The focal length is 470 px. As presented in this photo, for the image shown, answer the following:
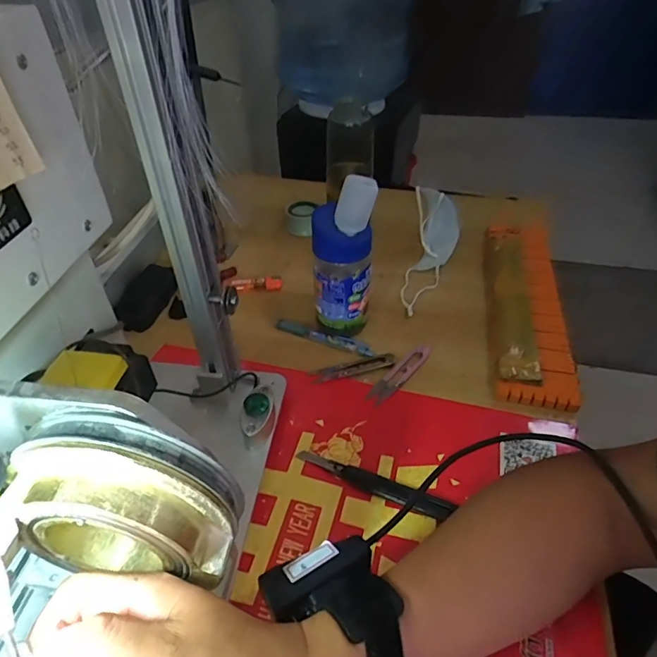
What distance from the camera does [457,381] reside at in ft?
1.690

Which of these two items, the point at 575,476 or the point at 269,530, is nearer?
the point at 575,476

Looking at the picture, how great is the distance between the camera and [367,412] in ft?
1.591

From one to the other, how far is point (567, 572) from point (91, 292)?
43.8 cm

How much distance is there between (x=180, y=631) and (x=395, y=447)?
28.0cm

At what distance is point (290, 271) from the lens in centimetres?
67.5

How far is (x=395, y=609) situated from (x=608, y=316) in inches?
60.93

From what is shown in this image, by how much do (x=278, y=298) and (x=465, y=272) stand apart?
0.871ft

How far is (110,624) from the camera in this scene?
198 mm

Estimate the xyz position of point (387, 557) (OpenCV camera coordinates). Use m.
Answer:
(0.047, 0.184, 0.376)

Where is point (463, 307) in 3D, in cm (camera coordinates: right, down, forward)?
(17.2, -2.6, 59.4)

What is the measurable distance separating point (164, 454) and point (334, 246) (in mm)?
315

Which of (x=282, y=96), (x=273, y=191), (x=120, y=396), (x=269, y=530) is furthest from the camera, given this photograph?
(x=282, y=96)

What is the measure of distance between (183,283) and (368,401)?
0.230 m

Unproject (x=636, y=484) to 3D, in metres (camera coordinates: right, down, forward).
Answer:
(0.197, 0.100, 0.299)

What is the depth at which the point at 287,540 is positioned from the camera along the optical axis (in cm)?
38.6

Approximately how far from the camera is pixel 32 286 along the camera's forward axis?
12.33 inches

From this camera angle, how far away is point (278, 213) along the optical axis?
0.760 metres

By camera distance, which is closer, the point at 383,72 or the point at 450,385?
the point at 450,385

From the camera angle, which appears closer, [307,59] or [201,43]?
[307,59]

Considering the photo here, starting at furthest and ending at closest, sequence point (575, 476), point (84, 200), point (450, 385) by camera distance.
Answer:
point (450, 385), point (84, 200), point (575, 476)

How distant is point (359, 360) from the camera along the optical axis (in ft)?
1.753

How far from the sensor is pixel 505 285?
0.604 m
